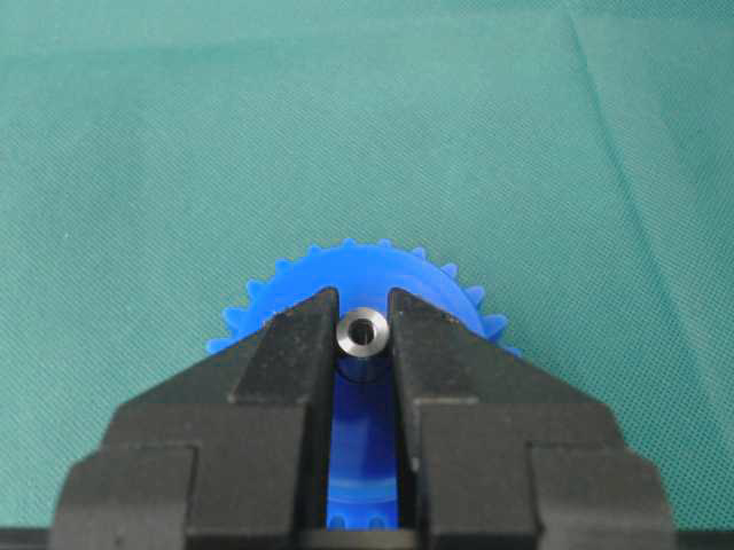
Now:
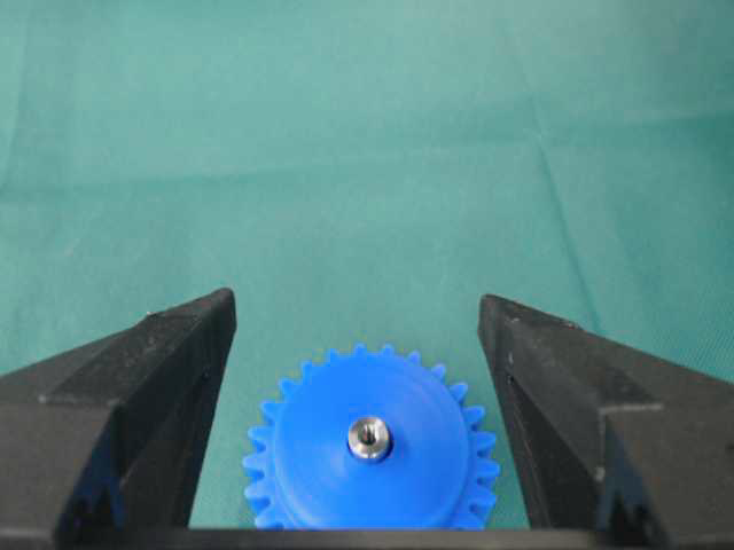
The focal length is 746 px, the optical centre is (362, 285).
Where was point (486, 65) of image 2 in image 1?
out of view
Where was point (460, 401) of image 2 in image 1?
[477, 306]
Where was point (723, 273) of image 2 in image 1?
out of view
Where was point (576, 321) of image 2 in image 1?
[613, 219]
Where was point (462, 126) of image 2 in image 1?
out of view
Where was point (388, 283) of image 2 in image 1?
[386, 174]
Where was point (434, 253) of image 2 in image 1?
[441, 139]
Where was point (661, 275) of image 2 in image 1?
[715, 167]
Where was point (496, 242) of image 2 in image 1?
[516, 126]
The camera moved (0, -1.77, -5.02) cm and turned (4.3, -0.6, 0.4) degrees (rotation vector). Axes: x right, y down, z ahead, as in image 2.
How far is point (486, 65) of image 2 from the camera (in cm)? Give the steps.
In image 1: out of view, so can't triangulate
Depth ~ 36.4 cm
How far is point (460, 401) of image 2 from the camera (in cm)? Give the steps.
In image 1: (477, 306)
Lens distortion: small
Corrected for the turn = (477, 306) rotated by (-4.3, 0.6, -0.4) degrees = (486, 361)
Disparity in y = 361 - 401 = -40 px
Pixels from centre = 361 - 285 = 76 px
Depth = (focal length * move down - pixels from centre * move ahead) / disparity = (746 * (-1.77) - 76 * (-5.02)) / (-40) = (-1320.42 - (-381.52)) / (-40) = -938.9 / (-40) = 23.5 cm
